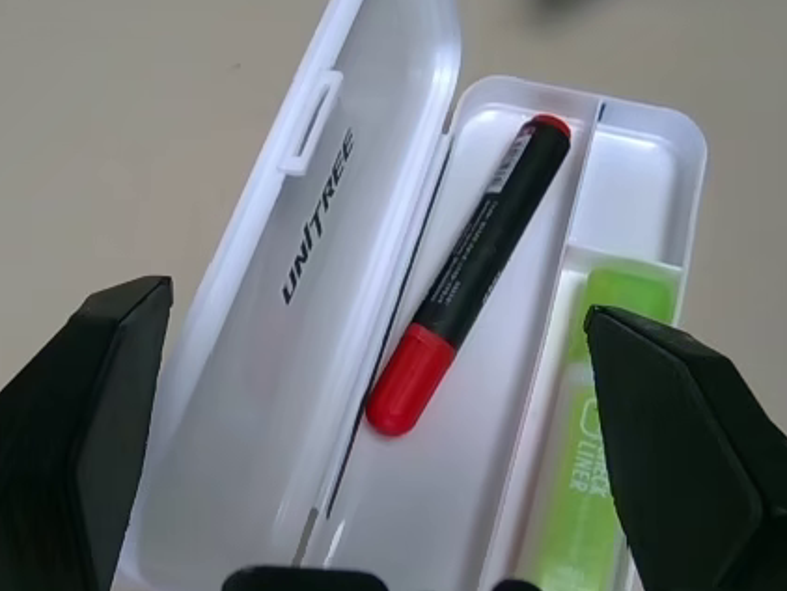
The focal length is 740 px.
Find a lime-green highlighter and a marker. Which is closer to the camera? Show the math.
Lime-green highlighter: pixel (573, 550), depth ≈ 19.9 cm
Marker: pixel (428, 349), depth ≈ 22.6 cm
Compare the depths: 19.9 < 22.6
Answer: lime-green highlighter
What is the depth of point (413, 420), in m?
0.22
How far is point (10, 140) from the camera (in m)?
0.30
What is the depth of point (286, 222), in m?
0.18
